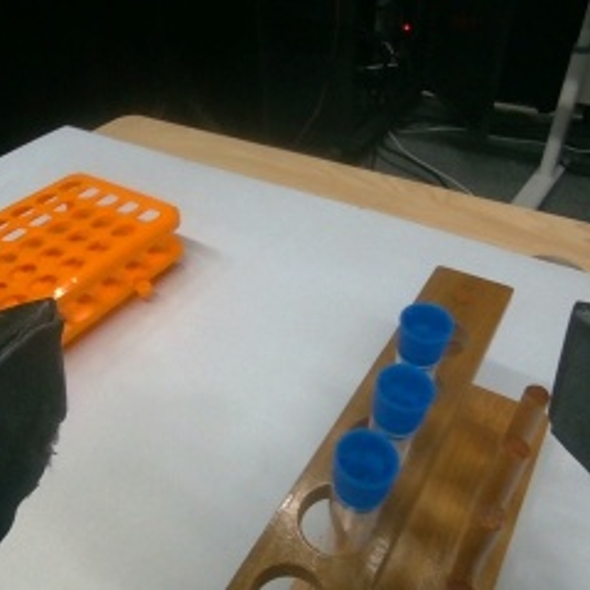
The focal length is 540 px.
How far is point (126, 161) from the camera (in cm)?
56.2
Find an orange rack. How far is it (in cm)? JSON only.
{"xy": [77, 247], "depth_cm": 35.7}
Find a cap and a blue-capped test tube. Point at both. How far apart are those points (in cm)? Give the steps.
Cap: pixel (424, 325), depth ≈ 17.1 cm
Blue-capped test tube: pixel (367, 463), depth ≈ 13.6 cm
Offset in the image plane ≈ 4.2 cm
Depth offset = 17.1 - 13.6 = 3.5 cm
Straight-line distance = √(offset in the image plane² + depth offset²) = √(4.2² + 3.5²) = 5.5 cm
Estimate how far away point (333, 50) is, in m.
1.48
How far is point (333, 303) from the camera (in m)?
0.36
